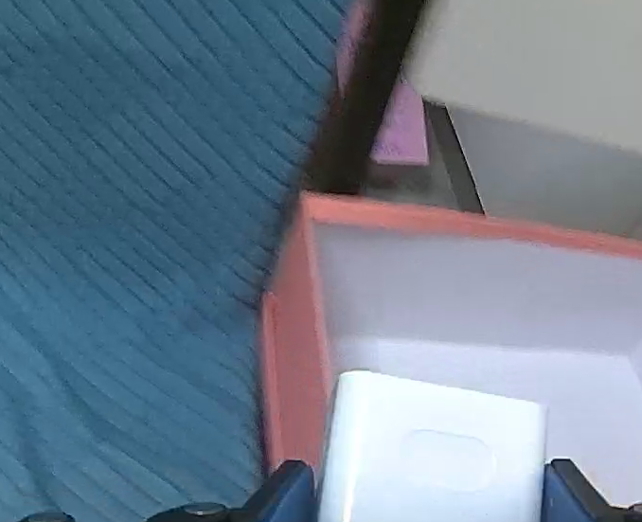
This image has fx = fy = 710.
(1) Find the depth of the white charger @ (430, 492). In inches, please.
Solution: Close to 5.3 inches.
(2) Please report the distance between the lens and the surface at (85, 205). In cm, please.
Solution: Its depth is about 41.1 centimetres.
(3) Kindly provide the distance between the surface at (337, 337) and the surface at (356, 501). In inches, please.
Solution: Estimated: 13.5 inches.
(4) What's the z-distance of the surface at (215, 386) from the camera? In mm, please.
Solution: The depth is 441 millimetres.
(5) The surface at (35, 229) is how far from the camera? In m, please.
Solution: It's about 0.421 metres away.
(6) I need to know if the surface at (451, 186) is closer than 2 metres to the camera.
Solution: Yes
